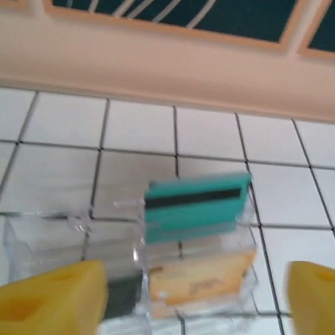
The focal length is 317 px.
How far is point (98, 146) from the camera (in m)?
0.411
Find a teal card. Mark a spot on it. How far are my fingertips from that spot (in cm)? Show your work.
Where the fingertips would meet: pixel (195, 275), depth ≈ 9.4 cm
Teal card: pixel (196, 206), depth ≈ 26.4 cm
Forward = object depth - fingertip depth = 26.4 - 9.4 = 17.0 cm
Right of the fingertips ≈ 0.4 cm
Down from the fingertips ≈ 0.5 cm
Total distance = √(forward² + right² + down²) = √(17.0² + 0.4² + 0.5²) = 17.0 cm
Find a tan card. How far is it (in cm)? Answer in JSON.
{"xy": [200, 280], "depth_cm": 26.5}
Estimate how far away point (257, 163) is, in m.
0.448
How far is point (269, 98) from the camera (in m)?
0.520
